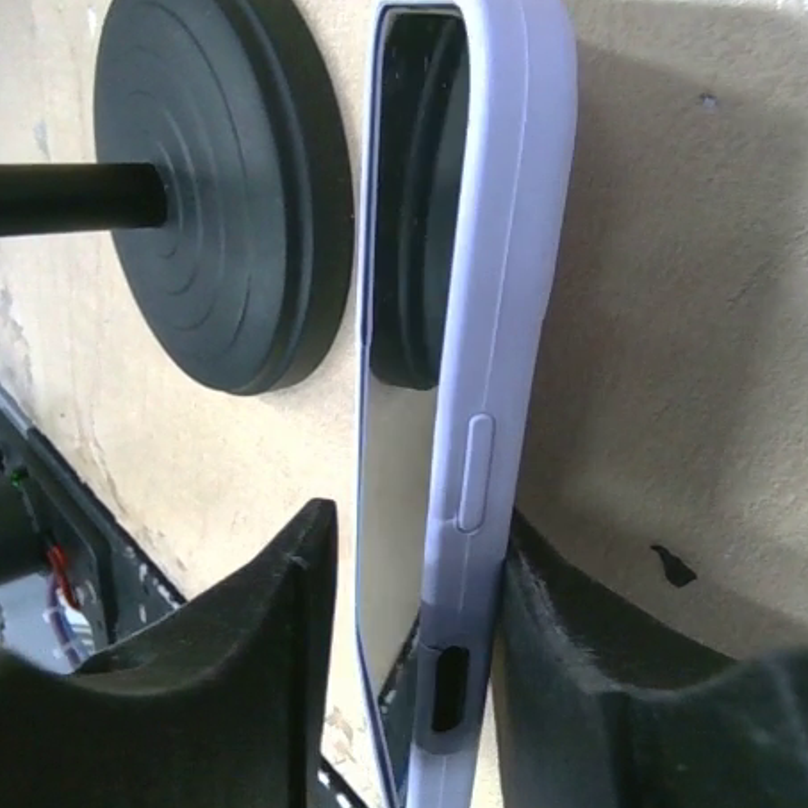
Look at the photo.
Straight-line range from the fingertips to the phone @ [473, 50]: 88 mm.
